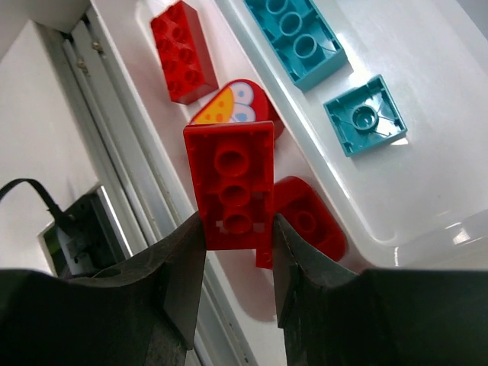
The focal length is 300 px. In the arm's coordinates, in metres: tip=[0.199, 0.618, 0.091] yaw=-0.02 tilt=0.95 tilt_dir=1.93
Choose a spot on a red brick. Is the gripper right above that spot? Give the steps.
Red brick: pixel (232, 187)
Going straight down, the gripper lands at: (238, 219)
Error right in the image ~ 0.008 m
Error up in the image ~ 0.017 m
Image right, in the arm's axes = (cos(yaw), sin(yaw)) = (cos(-0.02), sin(-0.02)) = (1.000, -0.020)
Image up, in the arm's axes = (-sin(yaw), cos(yaw)) = (0.020, 1.000)
Move = error right * image right + error up * image up = 0.008 * (1.000, -0.020) + 0.017 * (0.020, 1.000) = (0.008, 0.017) m
Goal = tip + move = (0.199, 0.618) + (0.008, 0.017) = (0.207, 0.635) m
Length of the move = sqrt(0.008**2 + 0.017**2) = 0.019 m
Lined up (within 0.02 m)? 0.019 < 0.02, so yes
